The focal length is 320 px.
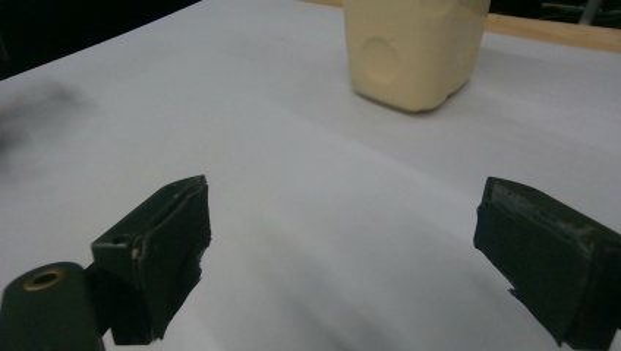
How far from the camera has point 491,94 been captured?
0.25 m

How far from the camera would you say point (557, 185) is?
180 millimetres

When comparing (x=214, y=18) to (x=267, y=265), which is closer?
(x=267, y=265)

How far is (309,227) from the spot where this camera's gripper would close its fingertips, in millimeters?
78

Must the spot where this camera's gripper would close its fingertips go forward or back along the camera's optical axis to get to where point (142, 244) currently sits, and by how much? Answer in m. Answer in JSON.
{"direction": "back", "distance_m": 0.051}

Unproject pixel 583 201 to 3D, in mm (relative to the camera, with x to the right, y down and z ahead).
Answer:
(148, 14, 170)

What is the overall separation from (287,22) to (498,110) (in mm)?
296

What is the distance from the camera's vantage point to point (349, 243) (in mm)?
174

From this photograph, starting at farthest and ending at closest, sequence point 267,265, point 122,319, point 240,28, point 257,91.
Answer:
point 240,28 → point 257,91 → point 267,265 → point 122,319

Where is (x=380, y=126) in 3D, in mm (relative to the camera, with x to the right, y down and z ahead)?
(53, -37, 241)

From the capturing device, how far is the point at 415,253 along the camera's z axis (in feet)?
0.54

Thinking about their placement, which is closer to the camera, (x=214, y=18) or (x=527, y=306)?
(x=527, y=306)

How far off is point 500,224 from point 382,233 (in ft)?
0.31

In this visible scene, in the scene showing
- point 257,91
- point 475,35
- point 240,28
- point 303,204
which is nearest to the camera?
point 303,204

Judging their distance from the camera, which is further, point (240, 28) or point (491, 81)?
point (240, 28)

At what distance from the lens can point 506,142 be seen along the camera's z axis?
210 millimetres

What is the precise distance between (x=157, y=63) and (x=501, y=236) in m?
0.42

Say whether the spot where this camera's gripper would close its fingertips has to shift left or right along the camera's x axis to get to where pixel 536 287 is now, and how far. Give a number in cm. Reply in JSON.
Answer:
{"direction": "right", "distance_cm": 4.3}

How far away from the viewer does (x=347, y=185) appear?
204 millimetres

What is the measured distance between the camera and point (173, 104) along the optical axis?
1.022 ft

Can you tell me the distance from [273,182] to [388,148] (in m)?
0.08

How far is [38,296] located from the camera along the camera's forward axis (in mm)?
54

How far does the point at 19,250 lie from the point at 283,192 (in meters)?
0.18

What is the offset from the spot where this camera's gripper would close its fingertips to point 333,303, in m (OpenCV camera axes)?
(0.002, 0.055, 0.040)

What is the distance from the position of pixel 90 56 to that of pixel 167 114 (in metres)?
0.25

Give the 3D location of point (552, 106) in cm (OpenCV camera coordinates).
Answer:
(17.6, -5.0, 22.8)

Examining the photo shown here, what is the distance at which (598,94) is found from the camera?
23.0 cm
